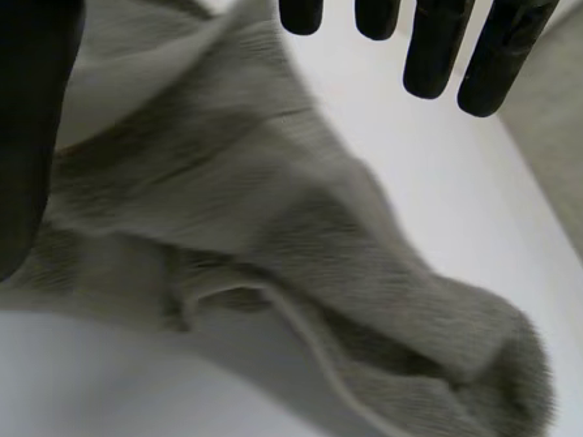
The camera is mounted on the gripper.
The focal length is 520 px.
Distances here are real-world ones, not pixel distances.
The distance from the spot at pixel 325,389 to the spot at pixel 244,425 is 5 cm.
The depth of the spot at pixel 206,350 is 22 cm.
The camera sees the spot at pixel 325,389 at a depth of 25 cm.
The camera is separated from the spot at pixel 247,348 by 23 cm.
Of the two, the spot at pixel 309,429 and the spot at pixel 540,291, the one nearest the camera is the spot at pixel 309,429.
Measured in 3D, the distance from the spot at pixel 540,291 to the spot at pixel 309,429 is 39 cm.
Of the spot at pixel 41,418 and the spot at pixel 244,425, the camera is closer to the spot at pixel 41,418.
